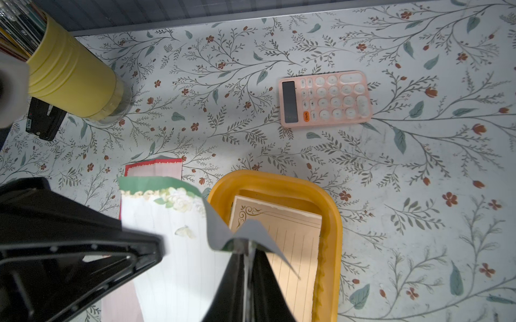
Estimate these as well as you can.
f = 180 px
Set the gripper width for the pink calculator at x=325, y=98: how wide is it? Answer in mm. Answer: 89 millimetres
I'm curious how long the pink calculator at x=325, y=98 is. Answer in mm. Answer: 143 millimetres
